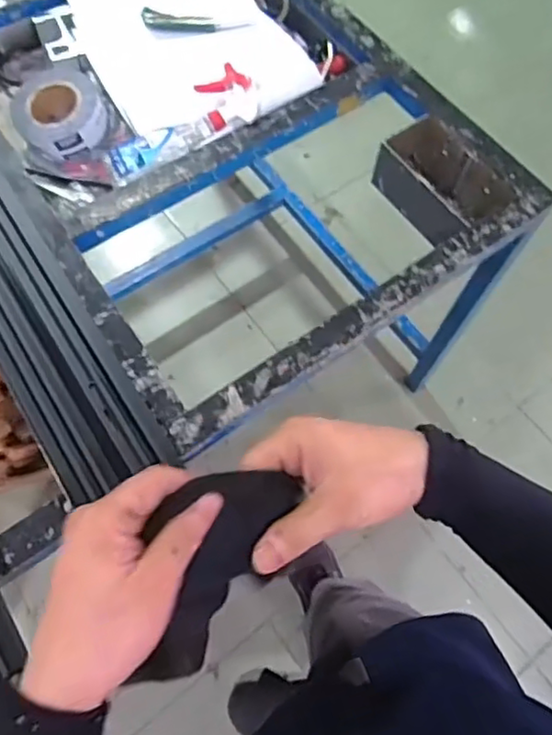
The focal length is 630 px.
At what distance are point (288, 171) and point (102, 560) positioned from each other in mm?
1853

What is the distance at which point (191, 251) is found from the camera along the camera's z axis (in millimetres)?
1633

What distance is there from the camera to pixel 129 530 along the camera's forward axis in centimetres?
36.3

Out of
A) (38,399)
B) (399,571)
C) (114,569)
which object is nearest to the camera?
(114,569)

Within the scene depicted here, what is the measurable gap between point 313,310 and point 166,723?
1.009 meters

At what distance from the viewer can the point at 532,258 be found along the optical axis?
1787mm

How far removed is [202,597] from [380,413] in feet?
3.747

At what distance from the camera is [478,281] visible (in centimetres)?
113.7

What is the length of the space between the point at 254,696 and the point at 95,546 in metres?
1.208

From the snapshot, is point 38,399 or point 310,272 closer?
point 38,399

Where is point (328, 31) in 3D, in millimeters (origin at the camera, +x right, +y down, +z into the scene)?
(94, -604, 1062)

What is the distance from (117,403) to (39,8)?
778 mm

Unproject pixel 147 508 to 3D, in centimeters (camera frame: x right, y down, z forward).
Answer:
(-7.4, 7.9, 36.8)

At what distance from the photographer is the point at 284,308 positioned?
1.713 meters

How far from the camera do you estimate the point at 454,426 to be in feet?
5.504

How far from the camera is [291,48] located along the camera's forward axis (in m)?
1.008

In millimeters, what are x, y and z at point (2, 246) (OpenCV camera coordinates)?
(-363, -162, 809)

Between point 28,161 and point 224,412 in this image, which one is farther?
point 28,161

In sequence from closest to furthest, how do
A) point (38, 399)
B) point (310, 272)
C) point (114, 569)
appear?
point (114, 569) < point (38, 399) < point (310, 272)

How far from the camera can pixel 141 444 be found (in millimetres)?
714

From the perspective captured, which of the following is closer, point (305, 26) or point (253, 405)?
point (253, 405)

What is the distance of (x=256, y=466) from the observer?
0.408 m

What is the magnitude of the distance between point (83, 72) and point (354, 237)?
1.055 m
